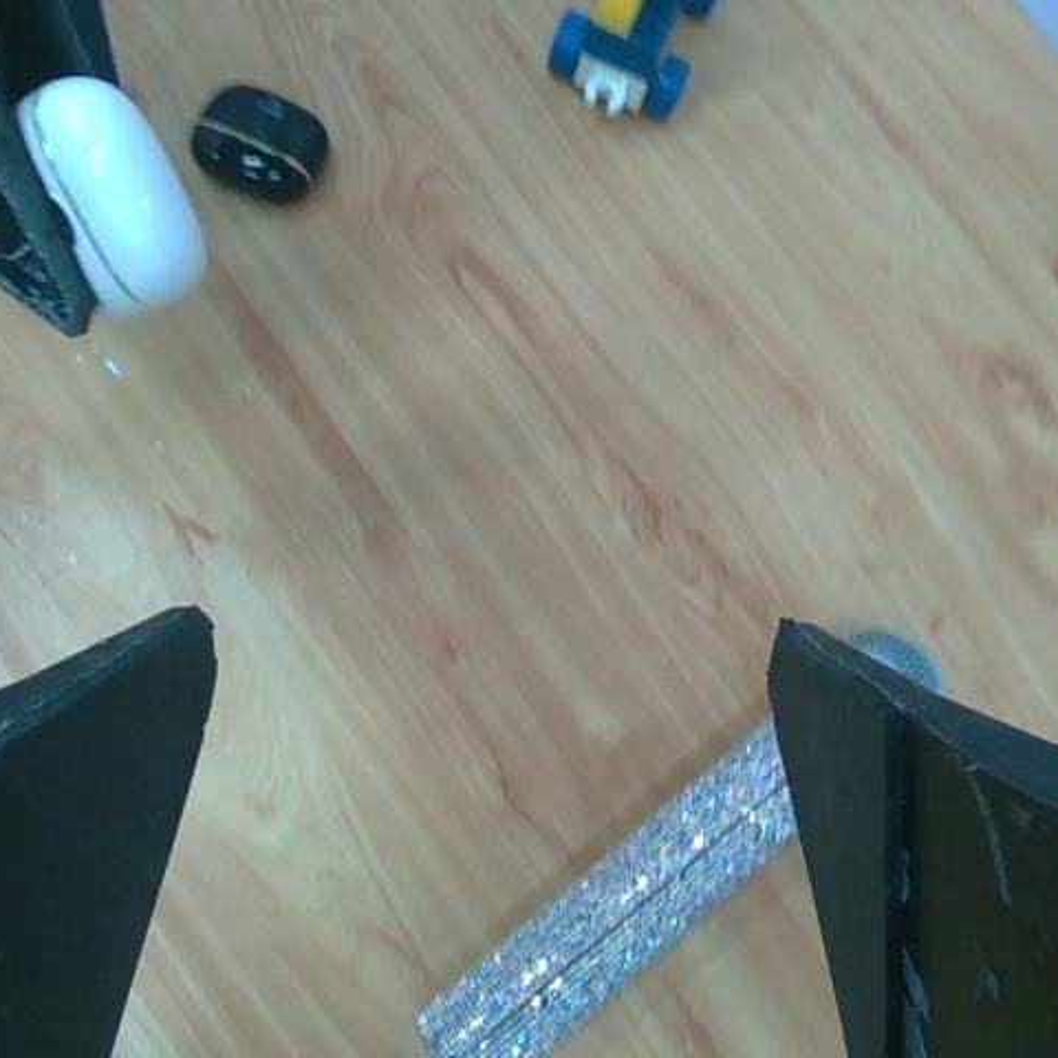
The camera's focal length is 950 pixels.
Query: Say the depth of the toy brick vehicle. Use inches. Leave out the unit.
Result: 16.2
Query: Before I do anything, I need to know how wide the white earbud is. Use inches. Leave out the unit.
Result: 1.1
